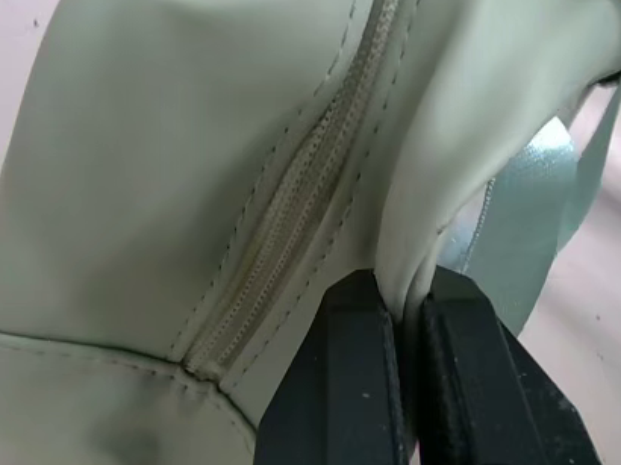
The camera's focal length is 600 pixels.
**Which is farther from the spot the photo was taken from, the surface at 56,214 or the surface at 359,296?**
surface at 56,214

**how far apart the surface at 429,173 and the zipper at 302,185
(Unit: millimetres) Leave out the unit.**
24

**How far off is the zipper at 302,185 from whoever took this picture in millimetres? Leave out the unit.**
98

